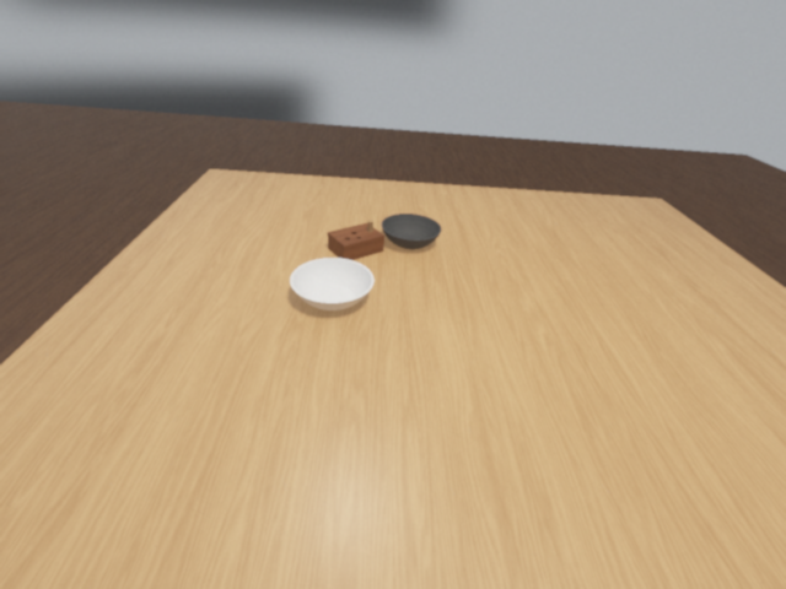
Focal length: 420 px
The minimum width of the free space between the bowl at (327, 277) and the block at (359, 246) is 4.6 cm.
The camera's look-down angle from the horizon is 35 deg.
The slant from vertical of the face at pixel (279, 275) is 90 deg.
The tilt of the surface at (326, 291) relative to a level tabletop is 1 deg.
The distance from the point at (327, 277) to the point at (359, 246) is 9.5 cm.
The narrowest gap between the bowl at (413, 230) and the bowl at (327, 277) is 11.1 cm.
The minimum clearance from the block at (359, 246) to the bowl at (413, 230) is 0.7 cm.
